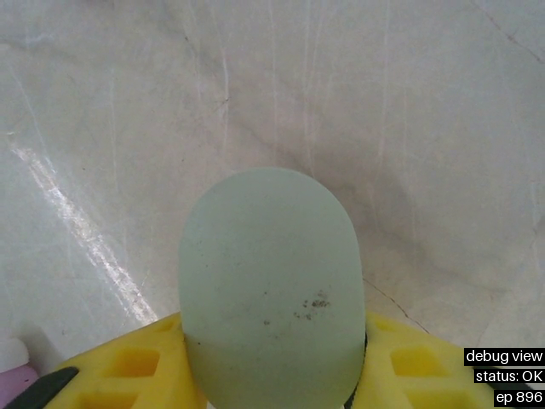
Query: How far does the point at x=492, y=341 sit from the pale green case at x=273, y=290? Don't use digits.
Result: Seventy millimetres.
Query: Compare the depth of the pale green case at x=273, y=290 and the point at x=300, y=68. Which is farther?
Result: The point at x=300, y=68.
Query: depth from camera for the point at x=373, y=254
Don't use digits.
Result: Ninety-five millimetres.
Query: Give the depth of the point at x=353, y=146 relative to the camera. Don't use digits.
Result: Ninety-three millimetres.
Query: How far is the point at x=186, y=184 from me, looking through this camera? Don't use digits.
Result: Ninety-eight millimetres.
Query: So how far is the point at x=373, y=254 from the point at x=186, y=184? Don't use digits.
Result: Fifty-eight millimetres.
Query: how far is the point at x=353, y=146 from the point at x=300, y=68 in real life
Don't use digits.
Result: Twenty-six millimetres.
